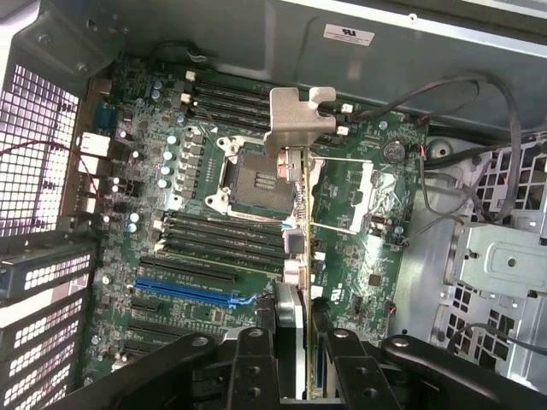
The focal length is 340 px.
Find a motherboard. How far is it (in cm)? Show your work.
Location: (198, 211)
Edges: (101, 218), (398, 268)
Apparent size = √((398 − 101)² + (268 − 218)²) = 301 px
True size ≈ 28.1 cm
Depth = focal length × true size ÷ apparent size = 340 × 28.1 ÷ 301 = 31.7 cm
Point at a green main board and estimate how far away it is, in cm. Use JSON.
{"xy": [360, 298], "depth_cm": 31.9}
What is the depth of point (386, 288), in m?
0.322
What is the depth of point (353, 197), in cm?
32.0
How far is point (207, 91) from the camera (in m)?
0.311
